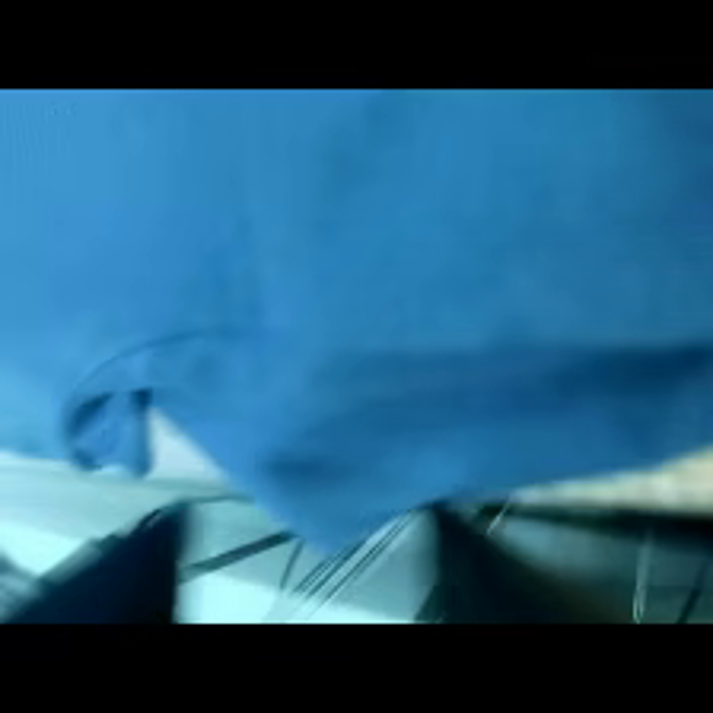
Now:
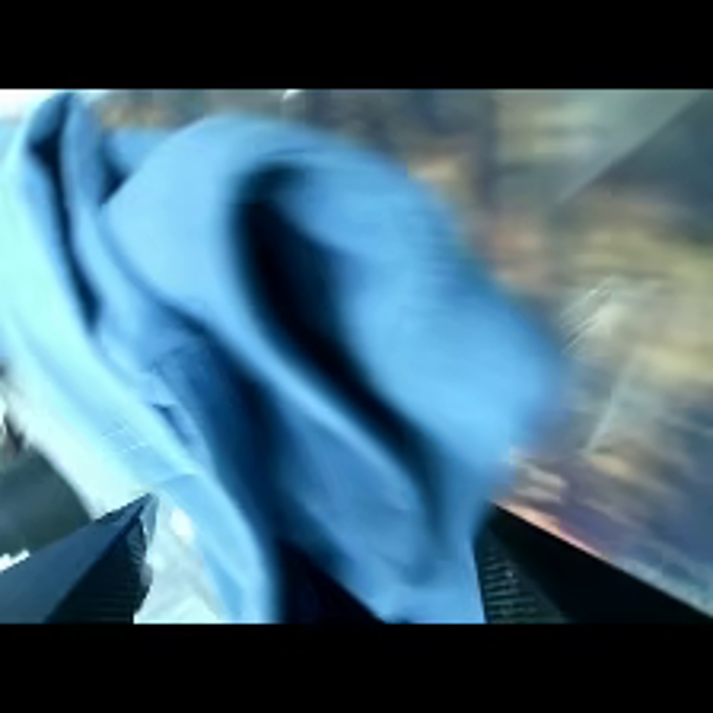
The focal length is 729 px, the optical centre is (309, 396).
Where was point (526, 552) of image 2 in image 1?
on the gripper
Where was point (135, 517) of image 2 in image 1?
on the gripper
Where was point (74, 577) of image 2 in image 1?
on the gripper
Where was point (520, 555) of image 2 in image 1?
on the gripper
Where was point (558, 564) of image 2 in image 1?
on the gripper
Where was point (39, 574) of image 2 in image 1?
on the gripper
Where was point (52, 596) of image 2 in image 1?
on the gripper
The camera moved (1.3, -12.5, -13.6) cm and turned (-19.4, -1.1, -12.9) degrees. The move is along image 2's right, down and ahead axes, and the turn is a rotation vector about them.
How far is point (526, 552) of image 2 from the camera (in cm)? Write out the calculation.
In image 1: it moves with the camera, so can't triangulate
Depth by eye ≈ 15.8 cm
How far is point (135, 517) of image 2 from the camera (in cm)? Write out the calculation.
In image 1: it moves with the camera, so can't triangulate
Depth by eye ≈ 18.4 cm
